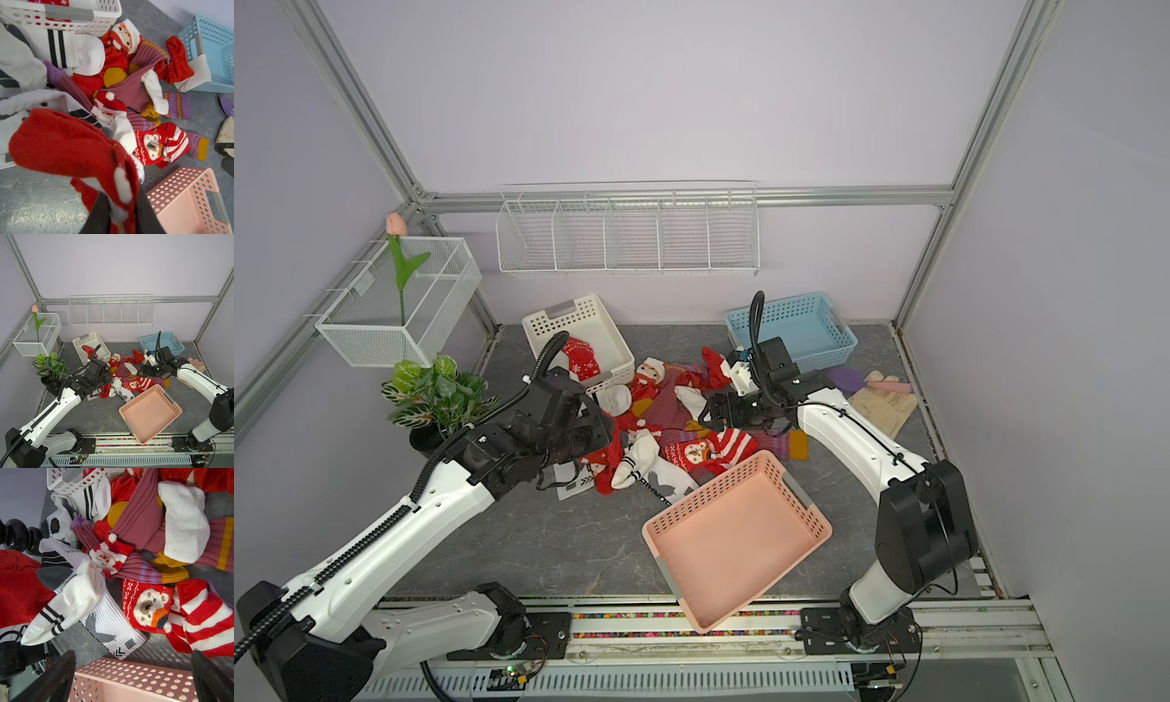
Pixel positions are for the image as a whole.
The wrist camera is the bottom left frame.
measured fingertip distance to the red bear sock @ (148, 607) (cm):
12.8
